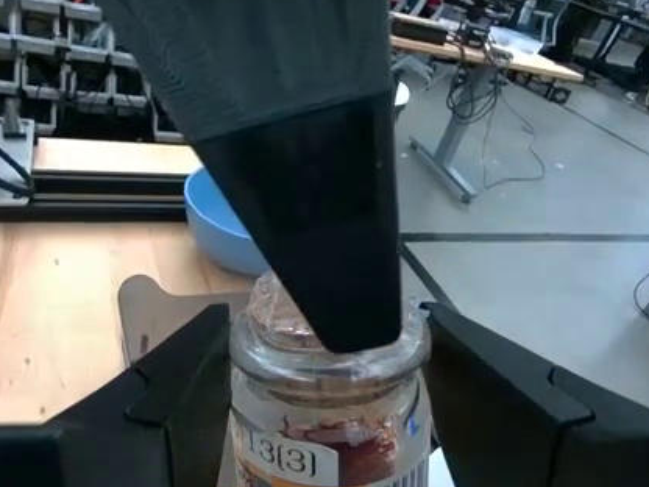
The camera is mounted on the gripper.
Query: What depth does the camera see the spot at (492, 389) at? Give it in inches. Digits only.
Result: 3.0
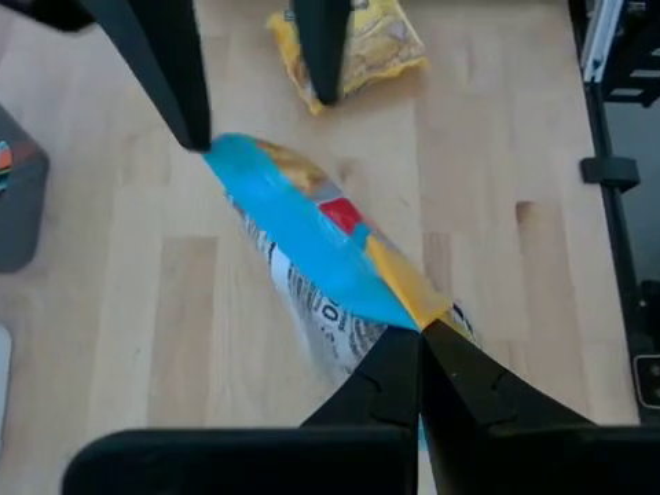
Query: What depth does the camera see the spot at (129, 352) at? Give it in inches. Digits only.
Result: 15.1
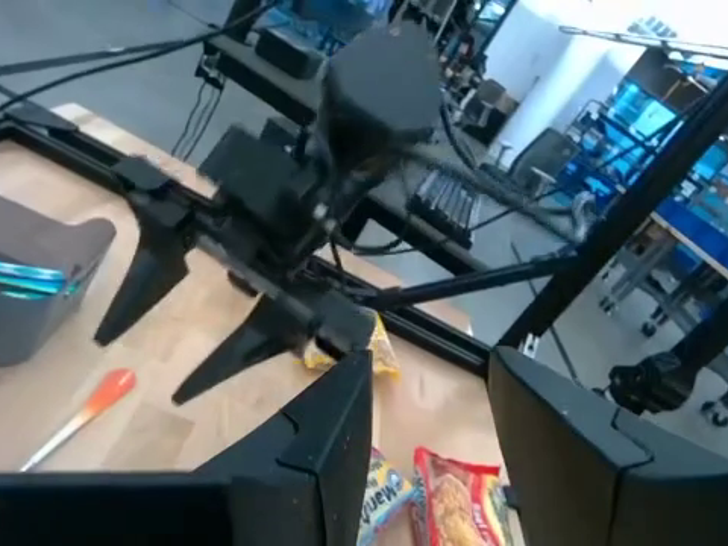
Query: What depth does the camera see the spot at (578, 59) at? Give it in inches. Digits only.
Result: 181.8
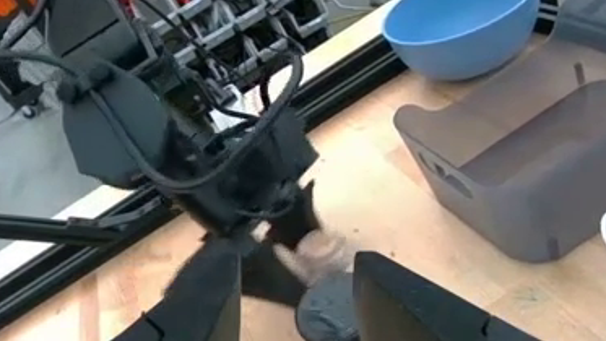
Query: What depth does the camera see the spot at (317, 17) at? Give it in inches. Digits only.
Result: 89.0
